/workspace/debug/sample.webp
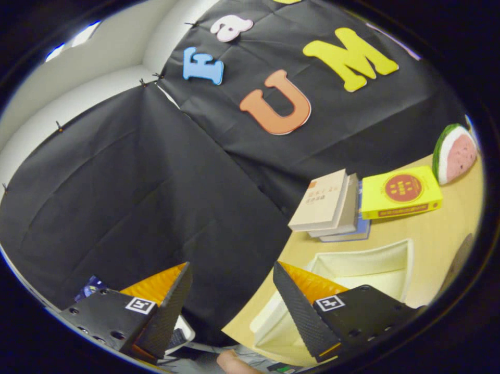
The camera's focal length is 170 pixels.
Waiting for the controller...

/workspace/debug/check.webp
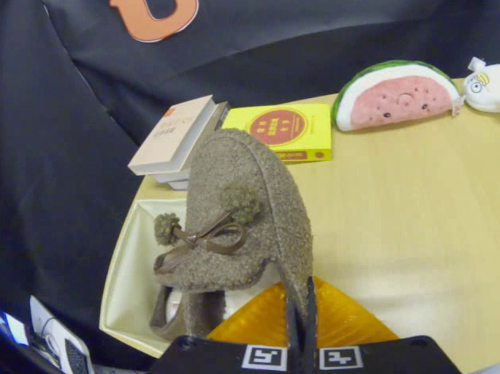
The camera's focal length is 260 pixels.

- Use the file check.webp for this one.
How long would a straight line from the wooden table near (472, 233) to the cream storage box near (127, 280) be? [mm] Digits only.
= 554
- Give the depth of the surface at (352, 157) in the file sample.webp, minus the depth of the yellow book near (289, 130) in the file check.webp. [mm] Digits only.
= 124
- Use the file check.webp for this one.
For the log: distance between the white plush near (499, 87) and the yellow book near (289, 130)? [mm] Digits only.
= 521
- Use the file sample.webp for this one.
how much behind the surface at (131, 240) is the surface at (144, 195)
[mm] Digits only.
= 116
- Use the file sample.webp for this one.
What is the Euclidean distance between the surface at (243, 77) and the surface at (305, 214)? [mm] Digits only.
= 820
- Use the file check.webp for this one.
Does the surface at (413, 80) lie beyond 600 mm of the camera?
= No
